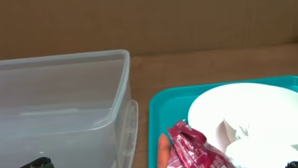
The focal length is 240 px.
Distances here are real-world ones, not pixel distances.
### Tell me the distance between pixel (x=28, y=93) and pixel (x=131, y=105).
17.8 centimetres

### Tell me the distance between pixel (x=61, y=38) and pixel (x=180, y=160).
46.3 centimetres

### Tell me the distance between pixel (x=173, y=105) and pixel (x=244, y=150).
18.9 centimetres

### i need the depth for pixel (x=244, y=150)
23.2 centimetres

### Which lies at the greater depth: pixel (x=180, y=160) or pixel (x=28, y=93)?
Pixel (x=28, y=93)

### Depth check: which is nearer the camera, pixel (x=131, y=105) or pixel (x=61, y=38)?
Pixel (x=131, y=105)

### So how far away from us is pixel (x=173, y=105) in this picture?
41.1 centimetres

